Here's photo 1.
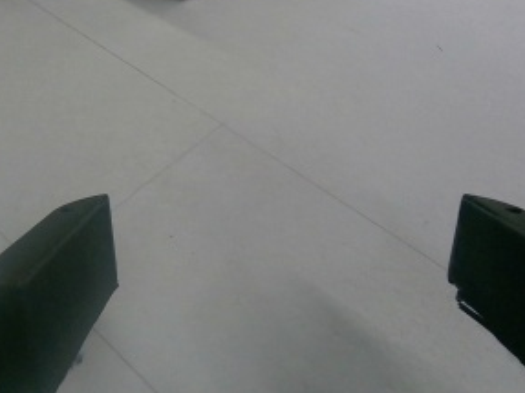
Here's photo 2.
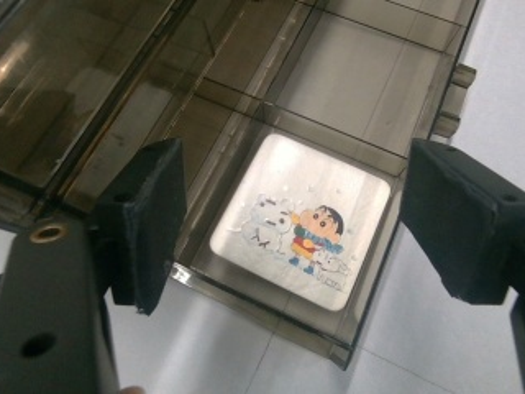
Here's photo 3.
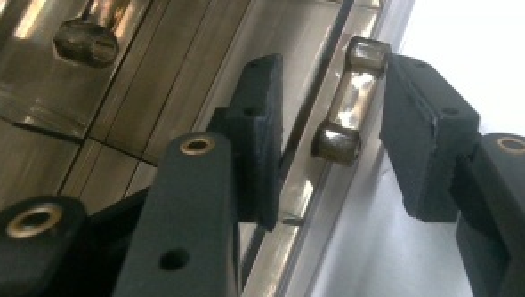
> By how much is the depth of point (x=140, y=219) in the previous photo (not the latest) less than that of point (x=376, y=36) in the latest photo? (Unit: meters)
0.032 m
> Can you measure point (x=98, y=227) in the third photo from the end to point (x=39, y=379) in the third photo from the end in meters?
0.032 m
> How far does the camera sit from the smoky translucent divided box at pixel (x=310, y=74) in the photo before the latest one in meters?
0.173 m
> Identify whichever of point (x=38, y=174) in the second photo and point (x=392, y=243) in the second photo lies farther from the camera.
Point (x=392, y=243) in the second photo
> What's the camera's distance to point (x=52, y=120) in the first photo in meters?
0.174 m
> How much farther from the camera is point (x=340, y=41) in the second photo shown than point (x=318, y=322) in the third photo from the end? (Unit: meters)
0.039 m
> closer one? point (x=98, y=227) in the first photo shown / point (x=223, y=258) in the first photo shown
Point (x=98, y=227) in the first photo shown
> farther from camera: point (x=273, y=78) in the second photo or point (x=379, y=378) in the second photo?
Point (x=273, y=78) in the second photo
